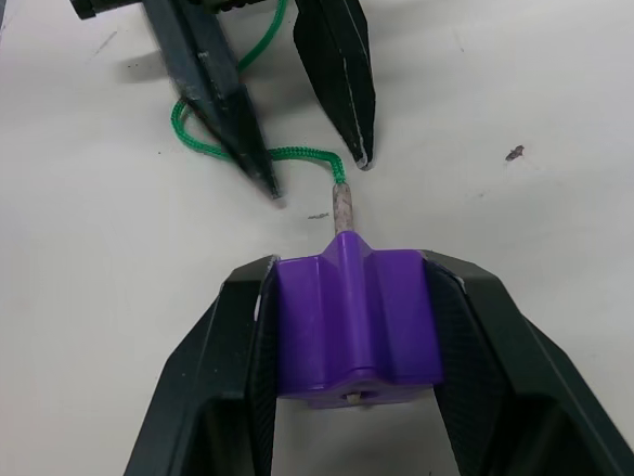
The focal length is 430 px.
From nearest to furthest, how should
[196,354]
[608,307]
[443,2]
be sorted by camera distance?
1. [196,354]
2. [608,307]
3. [443,2]

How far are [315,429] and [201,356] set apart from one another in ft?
0.121

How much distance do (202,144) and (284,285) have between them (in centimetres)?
6.8

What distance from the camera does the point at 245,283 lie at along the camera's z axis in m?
0.076

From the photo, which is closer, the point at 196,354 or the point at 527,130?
the point at 196,354

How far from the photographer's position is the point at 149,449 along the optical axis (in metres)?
0.055

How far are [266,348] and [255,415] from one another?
11mm

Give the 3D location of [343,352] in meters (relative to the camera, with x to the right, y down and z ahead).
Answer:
(0.004, 0.020, 0.074)

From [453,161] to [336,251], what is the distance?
6.3 cm

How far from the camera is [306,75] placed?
146 millimetres

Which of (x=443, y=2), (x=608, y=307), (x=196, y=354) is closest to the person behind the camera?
(x=196, y=354)

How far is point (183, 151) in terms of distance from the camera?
0.444 feet

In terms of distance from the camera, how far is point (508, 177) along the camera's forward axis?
0.125 meters

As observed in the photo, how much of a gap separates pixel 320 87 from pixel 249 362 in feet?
0.318

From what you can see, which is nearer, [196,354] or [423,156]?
[196,354]

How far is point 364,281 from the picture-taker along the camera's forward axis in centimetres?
7.9

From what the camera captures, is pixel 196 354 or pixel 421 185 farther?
pixel 421 185

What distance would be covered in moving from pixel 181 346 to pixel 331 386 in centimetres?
2.7

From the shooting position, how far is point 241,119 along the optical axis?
11.1 cm

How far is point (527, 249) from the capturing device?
0.373ft

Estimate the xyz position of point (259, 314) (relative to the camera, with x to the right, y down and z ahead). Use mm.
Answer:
(-9, 13, 70)

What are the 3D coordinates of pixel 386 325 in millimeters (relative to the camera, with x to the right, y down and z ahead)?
(13, 16, 80)

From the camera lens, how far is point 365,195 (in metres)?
0.123
